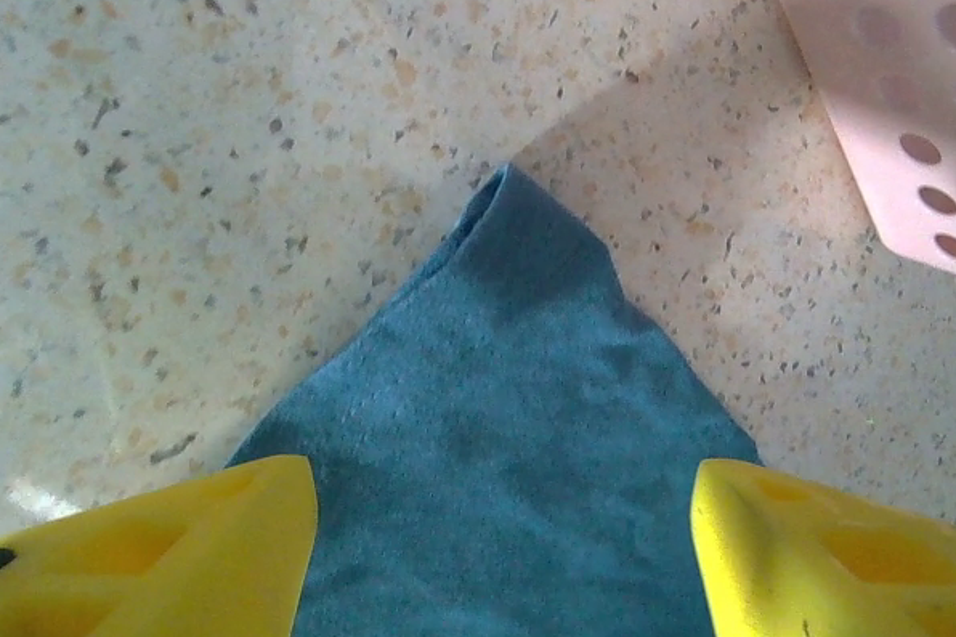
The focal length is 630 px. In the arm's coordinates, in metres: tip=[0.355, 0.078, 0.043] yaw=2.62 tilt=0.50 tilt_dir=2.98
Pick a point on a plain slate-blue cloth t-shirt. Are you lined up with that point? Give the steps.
Plain slate-blue cloth t-shirt: at (510, 456)
Where the gripper would land: (430, 396)
Offset right in the picture ~ 0.018 m
Offset up in the picture ~ -0.019 m
Picture right, in the arm's axes = (cos(yaw), sin(yaw)) = (cos(2.62), sin(2.62)) = (-0.867, 0.498)
Picture up, in the arm's axes = (-sin(yaw), cos(yaw)) = (-0.498, -0.867)
Move = offset right * picture right + offset up * picture up = 0.018 * (-0.867, 0.498) + (-0.019) * (-0.498, -0.867) = (-0.006, 0.025) m
Target = tip + move = (0.355, 0.078) + (-0.006, 0.025) = (0.349, 0.103) m
Length of the move = sqrt((-0.006)**2 + 0.025**2) = 0.026 m
Lined up (within 0.02 m)? 0.026 >= 0.02, so no
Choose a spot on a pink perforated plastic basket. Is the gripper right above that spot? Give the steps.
Pink perforated plastic basket: at (895, 55)
Where the gripper would land: (430, 396)
Offset right in the picture ~ 0.084 m
Offset up in the picture ~ 0.062 m
Picture right, in the arm's axes = (cos(yaw), sin(yaw)) = (cos(2.62), sin(2.62)) = (-0.867, 0.498)
Picture up, in the arm's axes = (-sin(yaw), cos(yaw)) = (-0.498, -0.867)
Move = offset right * picture right + offset up * picture up = 0.084 * (-0.867, 0.498) + 0.062 * (-0.498, -0.867) = (-0.104, -0.012) m
Target = tip + move = (0.355, 0.078) + (-0.104, -0.012) = (0.251, 0.066) m
Length of the move = sqrt((-0.104)**2 + (-0.012)**2) = 0.105 m
Lined up (within 0.02 m)? 0.105 >= 0.02, so no
